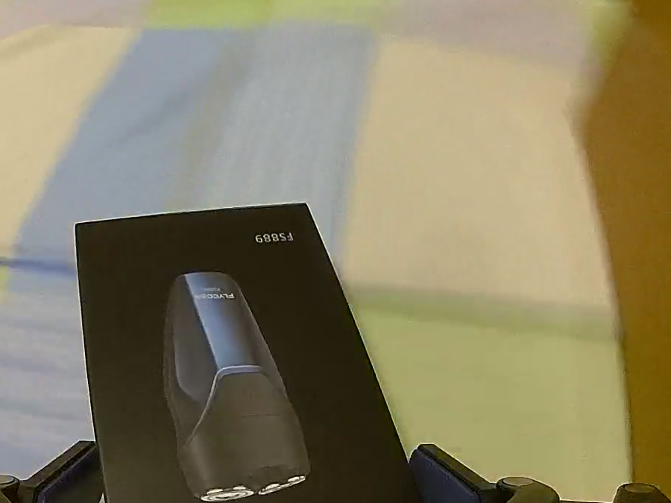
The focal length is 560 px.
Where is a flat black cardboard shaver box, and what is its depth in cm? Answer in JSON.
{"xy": [252, 400], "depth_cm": 12.6}
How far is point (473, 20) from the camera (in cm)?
29.8
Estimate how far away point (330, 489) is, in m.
0.12
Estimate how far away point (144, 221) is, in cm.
15.8
